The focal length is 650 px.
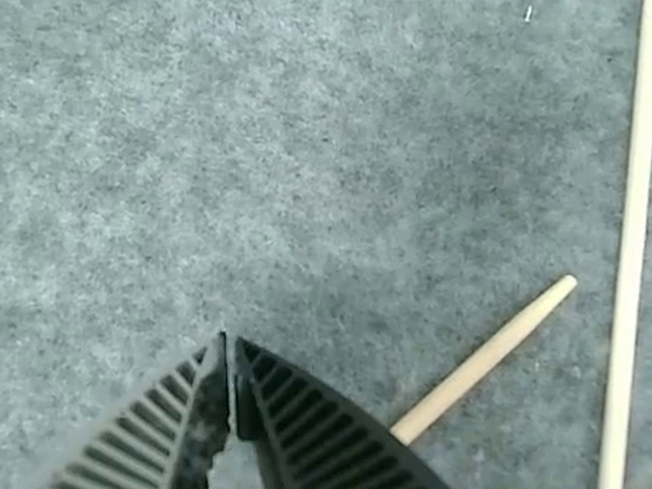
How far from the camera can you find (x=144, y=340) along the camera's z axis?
15.2 cm

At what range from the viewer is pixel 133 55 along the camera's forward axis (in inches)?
6.39

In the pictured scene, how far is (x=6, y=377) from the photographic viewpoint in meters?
0.15

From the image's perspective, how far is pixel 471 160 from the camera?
6.88 inches

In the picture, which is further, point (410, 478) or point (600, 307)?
point (600, 307)

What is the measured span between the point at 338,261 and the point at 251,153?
0.115 feet

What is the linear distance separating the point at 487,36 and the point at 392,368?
0.305 ft

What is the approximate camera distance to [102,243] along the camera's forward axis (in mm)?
154

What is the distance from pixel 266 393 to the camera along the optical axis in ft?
0.37

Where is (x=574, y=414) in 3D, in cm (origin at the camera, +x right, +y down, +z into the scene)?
(6.5, 4.4, 17.0)

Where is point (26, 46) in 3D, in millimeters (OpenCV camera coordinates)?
(-73, -48, 158)

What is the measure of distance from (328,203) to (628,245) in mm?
82

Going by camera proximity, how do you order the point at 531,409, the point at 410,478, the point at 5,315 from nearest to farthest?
the point at 410,478
the point at 5,315
the point at 531,409

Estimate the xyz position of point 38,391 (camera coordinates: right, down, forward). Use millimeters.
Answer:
(-66, 34, 147)

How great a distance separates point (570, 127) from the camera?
0.596ft

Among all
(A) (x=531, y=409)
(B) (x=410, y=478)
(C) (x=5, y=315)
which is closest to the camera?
(B) (x=410, y=478)

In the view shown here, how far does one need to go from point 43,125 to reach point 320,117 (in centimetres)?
6.8

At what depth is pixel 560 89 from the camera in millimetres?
183

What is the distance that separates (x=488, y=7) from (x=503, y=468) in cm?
12.2

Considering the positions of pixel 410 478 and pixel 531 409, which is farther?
pixel 531 409

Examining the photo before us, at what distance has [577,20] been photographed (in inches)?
7.32
